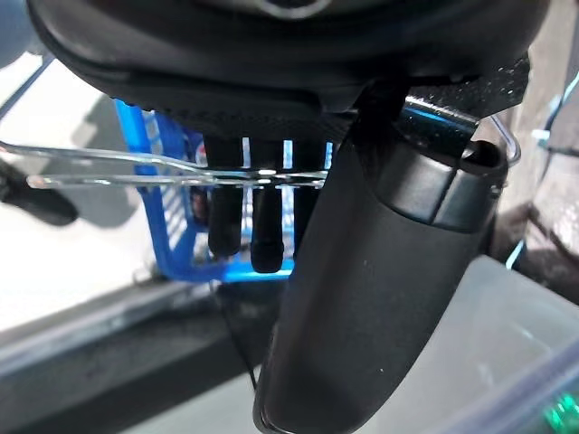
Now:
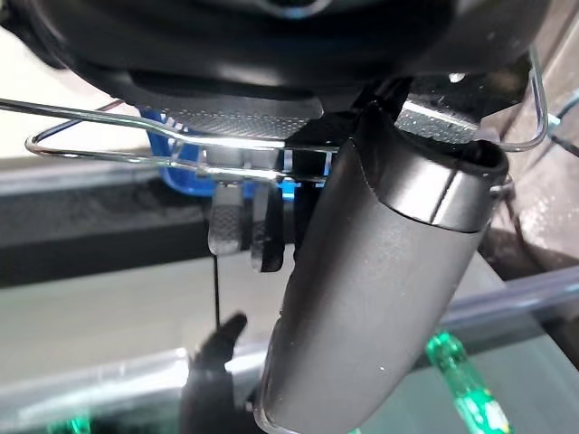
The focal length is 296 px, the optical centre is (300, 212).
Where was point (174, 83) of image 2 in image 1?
on the gripper
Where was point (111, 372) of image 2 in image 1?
out of view
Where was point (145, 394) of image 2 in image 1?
out of view
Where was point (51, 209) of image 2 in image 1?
[65, 372]
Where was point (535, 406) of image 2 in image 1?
out of view
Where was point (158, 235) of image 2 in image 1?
[188, 369]
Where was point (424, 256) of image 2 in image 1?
moved
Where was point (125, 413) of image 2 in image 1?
out of view
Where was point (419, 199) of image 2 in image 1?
moved
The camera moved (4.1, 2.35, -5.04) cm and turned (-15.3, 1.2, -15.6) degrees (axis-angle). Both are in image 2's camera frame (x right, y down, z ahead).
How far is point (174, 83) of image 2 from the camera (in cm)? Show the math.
In image 1: it moves with the camera, so can't triangulate
Depth ~ 6.5 cm
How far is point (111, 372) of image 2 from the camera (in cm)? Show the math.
In image 1: out of view, so can't triangulate
Depth ~ 38.5 cm
